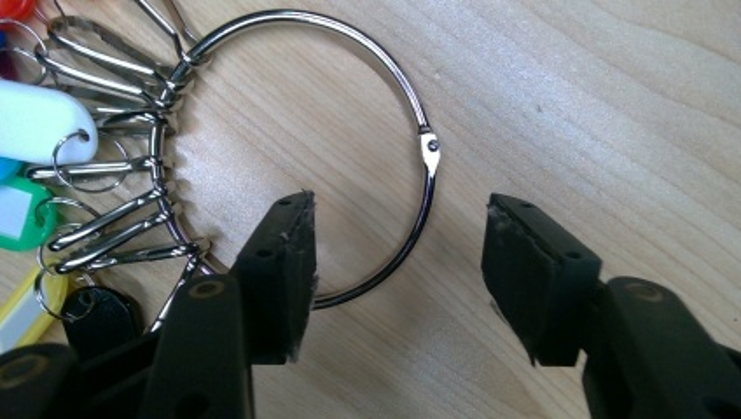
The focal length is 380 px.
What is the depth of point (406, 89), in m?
0.11
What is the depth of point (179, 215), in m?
0.12
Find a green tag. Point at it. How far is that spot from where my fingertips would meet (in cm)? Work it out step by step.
Where the fingertips would meet: pixel (399, 231), depth ≈ 11.2 cm
Green tag: pixel (27, 219), depth ≈ 11.2 cm
Forward = object depth − fingertip depth = 11.2 − 11.2 = 0.0 cm
Right of the fingertips ≈ -11.0 cm
Down from the fingertips ≈ -0.4 cm
Distance = √(forward² + right² + down²) = √(0.0² + (-11.0)² + (-0.4)²) = 11.0 cm
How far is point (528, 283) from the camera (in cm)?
7.8
